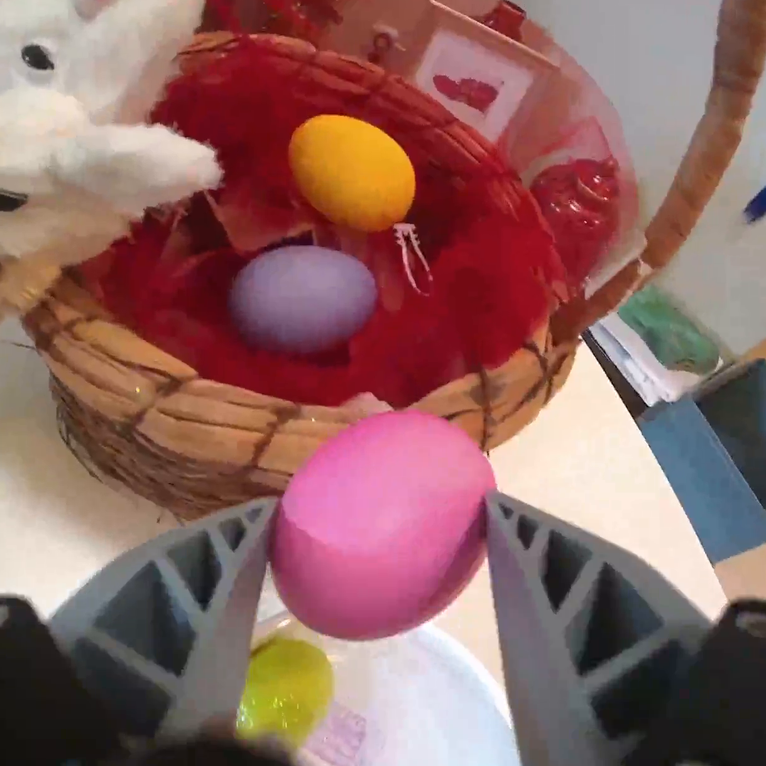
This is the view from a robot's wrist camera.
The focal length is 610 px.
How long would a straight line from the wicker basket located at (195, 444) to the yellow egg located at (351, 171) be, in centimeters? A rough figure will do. About 12 centimeters
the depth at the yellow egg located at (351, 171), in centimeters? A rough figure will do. About 23 centimeters
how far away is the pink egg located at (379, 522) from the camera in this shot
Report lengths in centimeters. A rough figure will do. About 12 centimeters
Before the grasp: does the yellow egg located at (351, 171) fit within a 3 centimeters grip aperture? No
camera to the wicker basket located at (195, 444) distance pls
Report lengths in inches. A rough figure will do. About 7 inches
